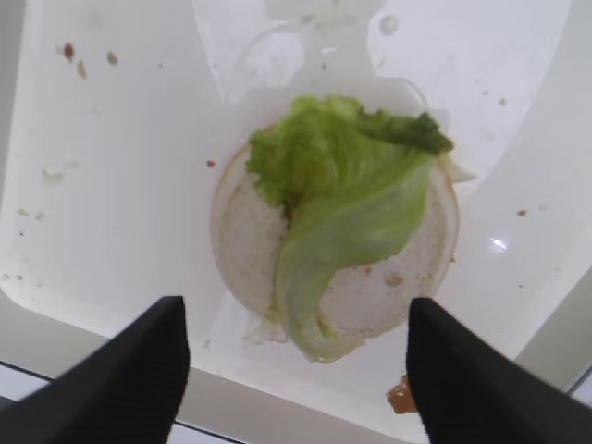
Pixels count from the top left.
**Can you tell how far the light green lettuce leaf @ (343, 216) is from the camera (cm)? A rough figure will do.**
15 cm

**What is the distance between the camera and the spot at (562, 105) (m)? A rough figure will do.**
0.16 m

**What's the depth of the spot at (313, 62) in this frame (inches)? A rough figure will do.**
6 in

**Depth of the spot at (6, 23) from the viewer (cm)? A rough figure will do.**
16 cm

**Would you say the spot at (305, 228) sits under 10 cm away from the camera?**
no

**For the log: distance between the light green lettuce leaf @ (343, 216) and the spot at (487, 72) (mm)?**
70 mm

